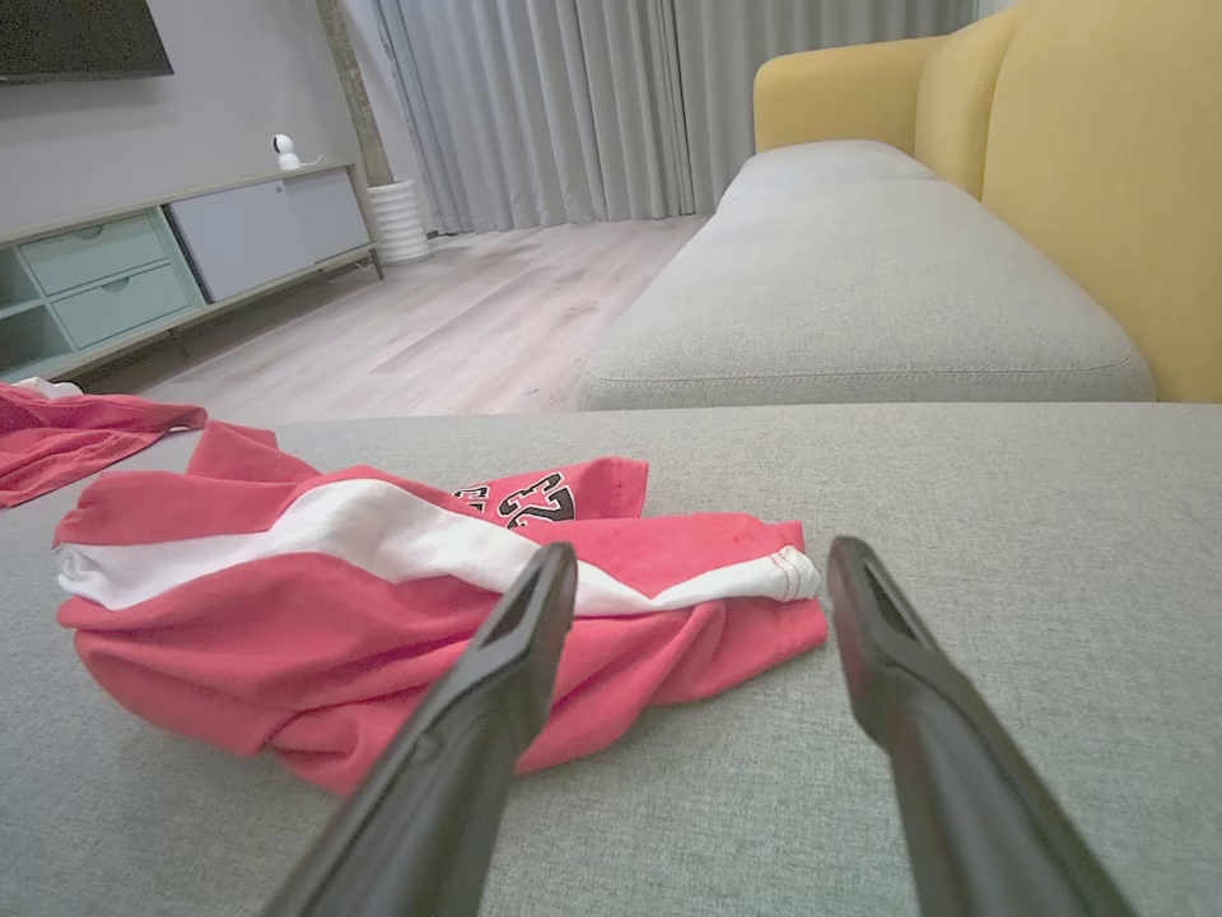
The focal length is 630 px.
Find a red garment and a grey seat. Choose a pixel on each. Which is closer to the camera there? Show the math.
Red garment: at (288, 587), depth ≈ 18.5 cm
Grey seat: at (1204, 577), depth ≈ 24.1 cm
Depths: 18.5 < 24.1
Answer: red garment
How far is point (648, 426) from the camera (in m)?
0.418
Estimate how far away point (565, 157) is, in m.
3.503
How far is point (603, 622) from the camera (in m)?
0.207
